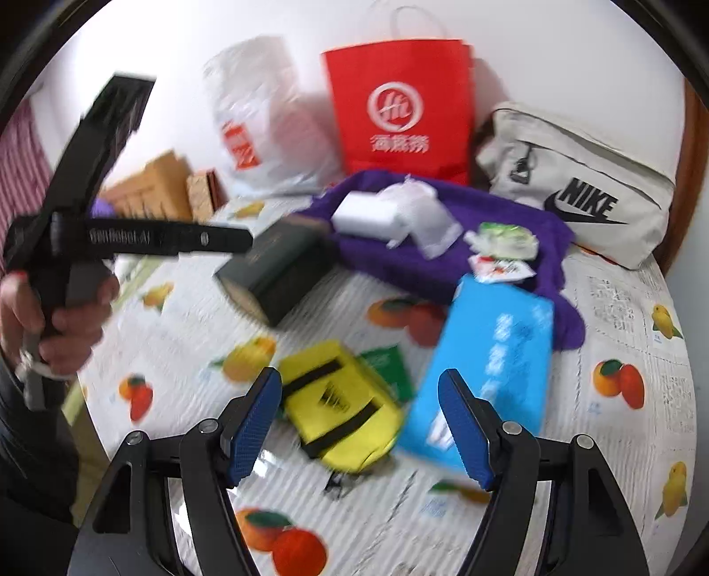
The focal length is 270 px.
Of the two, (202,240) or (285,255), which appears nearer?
(202,240)

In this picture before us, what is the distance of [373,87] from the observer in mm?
333

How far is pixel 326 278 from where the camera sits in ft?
1.072

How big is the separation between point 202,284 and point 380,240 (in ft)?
0.879

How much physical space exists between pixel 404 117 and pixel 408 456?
1.443 ft

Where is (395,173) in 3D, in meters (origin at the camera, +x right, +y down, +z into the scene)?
(0.060, -0.220, 0.430)

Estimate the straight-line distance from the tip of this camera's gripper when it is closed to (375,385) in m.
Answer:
0.083

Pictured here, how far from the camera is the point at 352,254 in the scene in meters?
0.309

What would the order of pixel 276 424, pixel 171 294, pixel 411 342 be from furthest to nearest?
pixel 171 294
pixel 411 342
pixel 276 424

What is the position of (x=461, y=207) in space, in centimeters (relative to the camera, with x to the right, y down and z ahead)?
(15.7, -14.6, 38.7)

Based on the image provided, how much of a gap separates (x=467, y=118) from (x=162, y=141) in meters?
1.079

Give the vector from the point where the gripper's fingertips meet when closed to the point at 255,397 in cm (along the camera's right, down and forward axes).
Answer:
(-3.9, -0.2, -4.1)

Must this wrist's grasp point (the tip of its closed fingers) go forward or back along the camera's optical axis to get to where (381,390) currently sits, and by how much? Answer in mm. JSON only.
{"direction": "forward", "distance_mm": 73}

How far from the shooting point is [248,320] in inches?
11.79

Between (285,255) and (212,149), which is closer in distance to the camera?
(285,255)

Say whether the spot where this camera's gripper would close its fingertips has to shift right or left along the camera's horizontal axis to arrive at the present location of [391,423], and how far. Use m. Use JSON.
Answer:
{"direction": "right", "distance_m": 0.020}

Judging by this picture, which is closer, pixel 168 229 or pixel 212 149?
pixel 168 229

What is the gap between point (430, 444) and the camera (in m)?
0.139

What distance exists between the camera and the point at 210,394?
23.6cm

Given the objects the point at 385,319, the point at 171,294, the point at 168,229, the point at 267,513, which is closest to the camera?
the point at 168,229

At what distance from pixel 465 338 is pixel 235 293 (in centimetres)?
22.5

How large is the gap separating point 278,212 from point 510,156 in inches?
15.95

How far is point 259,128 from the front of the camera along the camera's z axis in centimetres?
36.9

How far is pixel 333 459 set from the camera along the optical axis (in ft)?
0.530

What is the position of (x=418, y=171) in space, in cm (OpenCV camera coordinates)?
(10.0, -22.1, 41.9)

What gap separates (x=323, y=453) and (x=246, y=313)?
7.55 inches

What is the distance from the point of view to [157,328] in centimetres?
30.9
